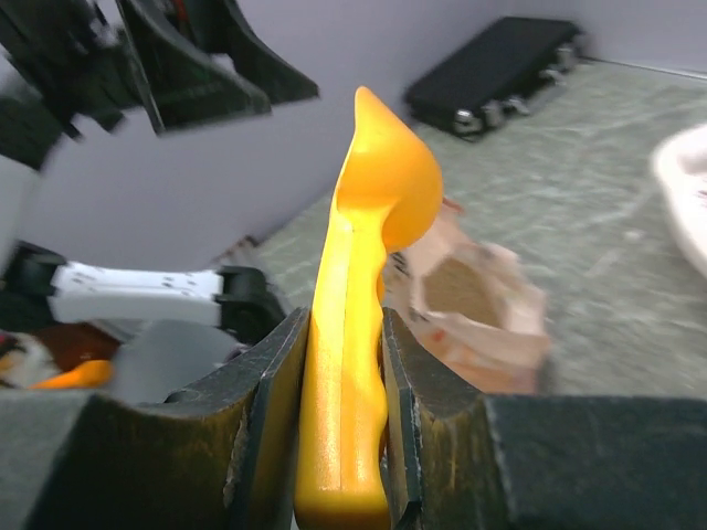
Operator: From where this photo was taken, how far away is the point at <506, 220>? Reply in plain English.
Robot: Measured from the camera, the point at <506, 220> is 64.6 cm away.
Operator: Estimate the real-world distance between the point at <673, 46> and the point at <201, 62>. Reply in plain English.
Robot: The segment joining the point at <673, 46> and the point at <201, 62> has a length of 76.7 cm.
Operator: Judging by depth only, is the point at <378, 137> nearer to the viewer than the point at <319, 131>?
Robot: Yes
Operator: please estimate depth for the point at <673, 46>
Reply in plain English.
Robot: The distance from the camera to the point at <673, 46> is 69.6 cm.
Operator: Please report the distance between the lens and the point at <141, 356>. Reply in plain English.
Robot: From the lens, the point at <141, 356> is about 80.7 cm away.
